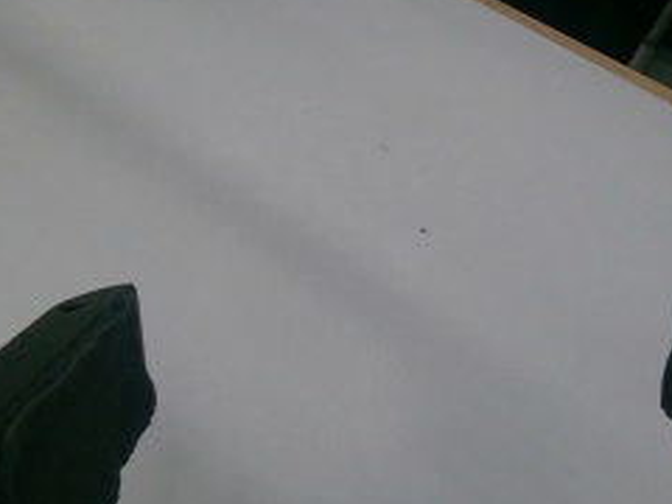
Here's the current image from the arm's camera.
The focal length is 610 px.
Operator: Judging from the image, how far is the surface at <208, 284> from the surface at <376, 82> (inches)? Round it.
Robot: About 6 in.
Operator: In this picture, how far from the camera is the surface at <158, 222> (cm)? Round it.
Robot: About 19 cm.
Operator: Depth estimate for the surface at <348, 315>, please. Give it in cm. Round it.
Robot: About 18 cm.
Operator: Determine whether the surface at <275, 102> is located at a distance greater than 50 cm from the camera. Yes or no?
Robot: No.
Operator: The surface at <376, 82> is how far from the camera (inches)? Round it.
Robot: About 12 in.
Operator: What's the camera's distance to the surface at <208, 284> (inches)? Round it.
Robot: About 7 in.
